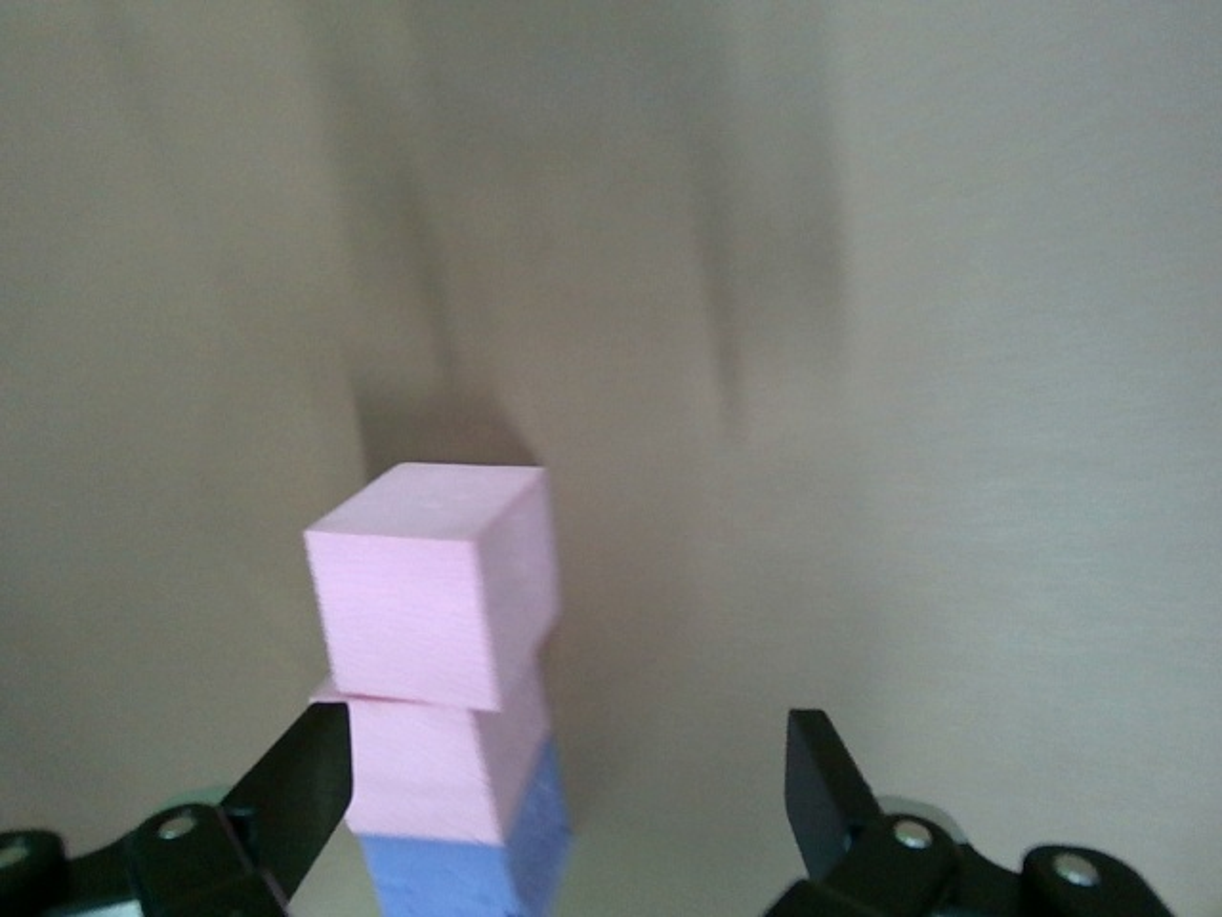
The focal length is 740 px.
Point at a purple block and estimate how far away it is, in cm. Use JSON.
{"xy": [434, 564], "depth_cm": 21.8}
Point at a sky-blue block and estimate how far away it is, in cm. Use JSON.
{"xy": [422, 877], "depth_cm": 27.3}
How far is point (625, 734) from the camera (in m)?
0.297
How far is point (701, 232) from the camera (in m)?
0.223
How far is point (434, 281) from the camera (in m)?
0.255
